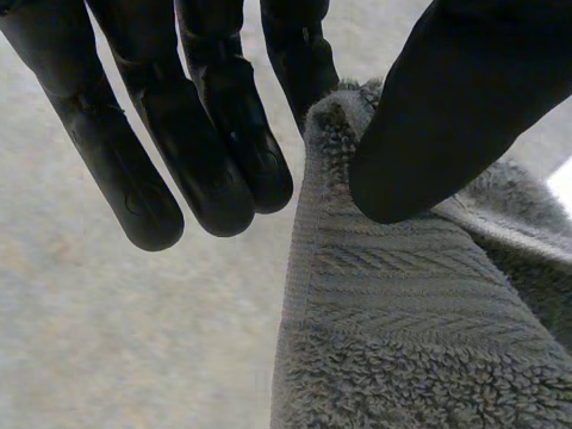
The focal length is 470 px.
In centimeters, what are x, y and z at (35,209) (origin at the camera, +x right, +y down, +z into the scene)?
(-34.5, -0.7, 63.4)

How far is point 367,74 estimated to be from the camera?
31.92 inches

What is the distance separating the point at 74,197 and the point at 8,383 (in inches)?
10.41

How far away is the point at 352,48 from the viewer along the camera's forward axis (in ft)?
2.65

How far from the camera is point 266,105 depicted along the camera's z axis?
75.1 cm

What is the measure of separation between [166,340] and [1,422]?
0.770 feet

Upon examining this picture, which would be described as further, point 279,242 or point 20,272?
point 279,242

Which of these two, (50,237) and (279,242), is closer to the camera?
(50,237)

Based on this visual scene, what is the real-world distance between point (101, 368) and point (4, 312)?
0.15 metres

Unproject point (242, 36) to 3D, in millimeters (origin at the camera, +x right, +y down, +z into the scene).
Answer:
(-69, -281, 752)

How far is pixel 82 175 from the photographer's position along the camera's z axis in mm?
657

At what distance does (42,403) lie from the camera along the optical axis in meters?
0.61

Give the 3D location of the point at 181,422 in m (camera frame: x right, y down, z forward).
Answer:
(-0.151, 0.301, 0.656)

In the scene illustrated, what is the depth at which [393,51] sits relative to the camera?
83.1 cm

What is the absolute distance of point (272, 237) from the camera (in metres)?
0.73

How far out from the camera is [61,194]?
64.6 centimetres

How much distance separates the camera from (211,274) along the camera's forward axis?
694 mm

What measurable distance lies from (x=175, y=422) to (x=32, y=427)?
18.9 centimetres

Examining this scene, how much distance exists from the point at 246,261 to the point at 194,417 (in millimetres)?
241

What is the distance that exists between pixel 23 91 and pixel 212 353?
1.500ft

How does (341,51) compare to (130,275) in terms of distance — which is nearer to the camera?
(130,275)
